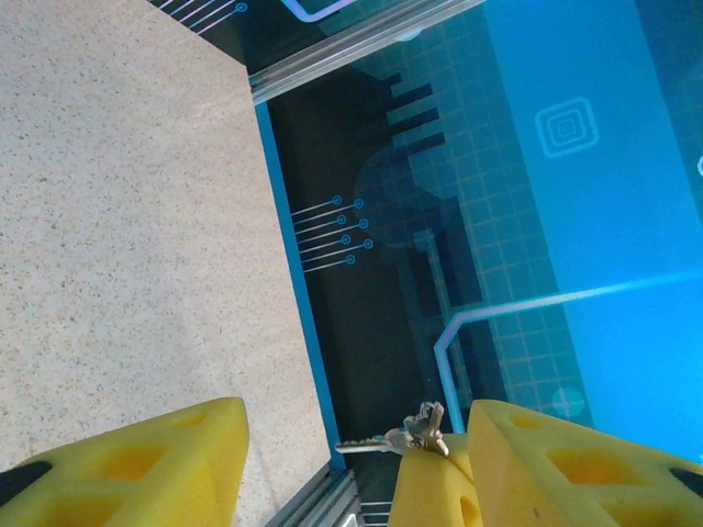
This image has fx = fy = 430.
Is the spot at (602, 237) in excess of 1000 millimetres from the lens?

no

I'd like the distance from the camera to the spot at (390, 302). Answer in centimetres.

Roughly 73.7 centimetres from the viewpoint.

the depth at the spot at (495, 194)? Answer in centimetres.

That's 66.9 centimetres.

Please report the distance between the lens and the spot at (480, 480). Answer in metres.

Around 0.086 metres.

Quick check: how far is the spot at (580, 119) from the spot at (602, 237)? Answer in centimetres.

About 17.6 centimetres apart.

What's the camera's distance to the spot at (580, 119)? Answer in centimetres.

Estimated at 62.1 centimetres.

